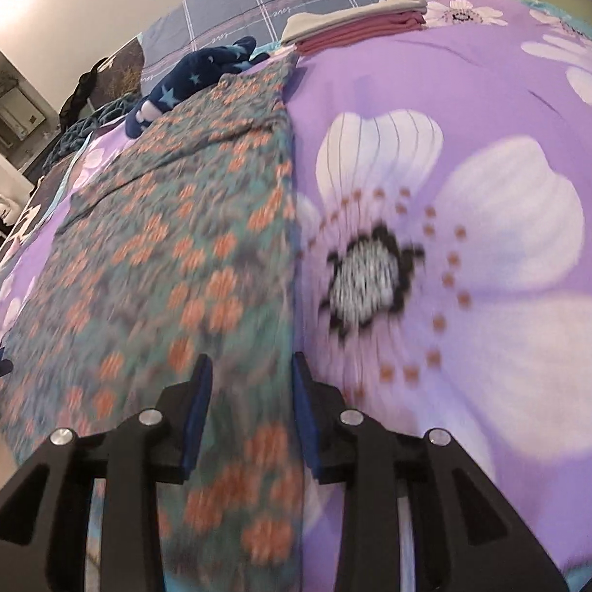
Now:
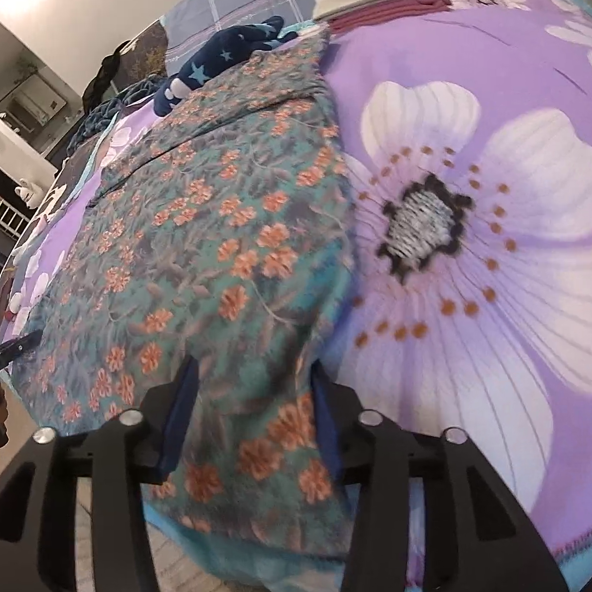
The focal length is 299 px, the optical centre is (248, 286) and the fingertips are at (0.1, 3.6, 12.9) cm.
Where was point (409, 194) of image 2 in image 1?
[356, 243]
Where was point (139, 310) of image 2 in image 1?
[96, 352]
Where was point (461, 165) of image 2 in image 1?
[415, 207]
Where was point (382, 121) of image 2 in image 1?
[338, 157]
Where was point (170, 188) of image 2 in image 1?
[130, 223]
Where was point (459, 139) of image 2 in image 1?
[416, 177]
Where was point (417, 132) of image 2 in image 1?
[372, 170]
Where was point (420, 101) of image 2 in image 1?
[379, 134]
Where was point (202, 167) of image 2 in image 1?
[161, 202]
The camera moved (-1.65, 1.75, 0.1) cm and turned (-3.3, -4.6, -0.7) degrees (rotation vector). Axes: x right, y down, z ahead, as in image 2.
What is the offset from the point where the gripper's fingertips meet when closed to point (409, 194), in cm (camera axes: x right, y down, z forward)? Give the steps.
Same point in image 1: (356, 243)
Lens distortion: too large to triangulate
Depth by eye ≈ 12.1 cm
Right of the camera ≈ 7.5 cm
Down from the camera ≈ -4.3 cm
From the fingertips = (right, down, depth) - fingertips = (7.5, -4.3, 12.1) - (0.1, 3.6, 12.9) = (7.4, -7.9, -0.8) cm
Would closing now pinch that exact spot? no
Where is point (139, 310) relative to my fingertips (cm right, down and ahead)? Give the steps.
Same point in image 1: (96, 352)
Lens distortion: too large to triangulate
Depth by eye ≈ 18.7 cm
Right of the camera ≈ -7.2 cm
Down from the camera ≈ 1.6 cm
From the fingertips = (right, down, depth) - fingertips = (-7.2, 1.6, 18.7) - (0.1, 3.6, 12.9) = (-7.3, -2.0, 5.8) cm
Would closing now pinch that exact spot? no
